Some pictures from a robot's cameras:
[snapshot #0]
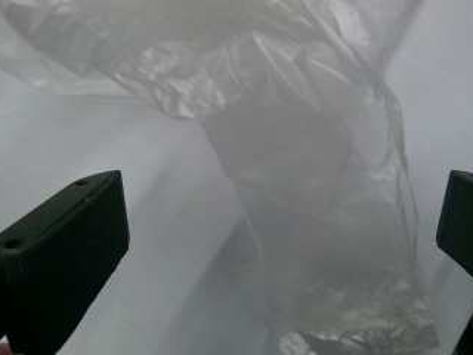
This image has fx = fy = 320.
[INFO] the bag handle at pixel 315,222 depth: 12.2 cm
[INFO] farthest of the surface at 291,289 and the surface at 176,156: The surface at 176,156
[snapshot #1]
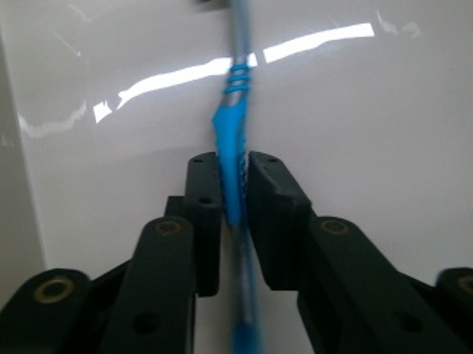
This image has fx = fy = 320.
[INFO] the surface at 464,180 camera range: 11.6 cm
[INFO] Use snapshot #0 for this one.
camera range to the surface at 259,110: 13.4 cm
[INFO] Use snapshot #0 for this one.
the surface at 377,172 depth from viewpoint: 12.3 cm
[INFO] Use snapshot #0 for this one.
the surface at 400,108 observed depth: 12.9 cm
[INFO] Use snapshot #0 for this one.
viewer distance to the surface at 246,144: 13.9 cm
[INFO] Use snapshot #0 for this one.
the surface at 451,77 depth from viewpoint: 12.9 cm
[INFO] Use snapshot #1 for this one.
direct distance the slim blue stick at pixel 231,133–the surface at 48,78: 7.8 cm
